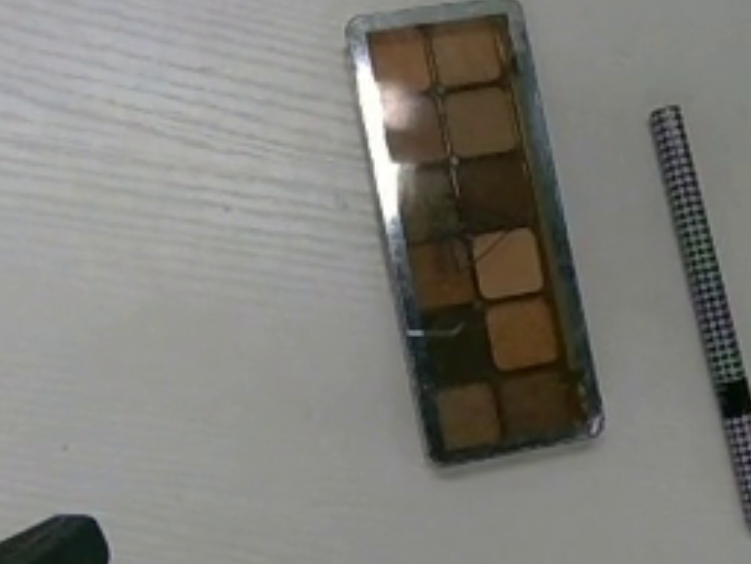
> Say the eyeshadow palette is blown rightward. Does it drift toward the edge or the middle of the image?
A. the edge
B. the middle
A
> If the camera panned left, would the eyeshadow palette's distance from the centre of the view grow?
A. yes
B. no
A
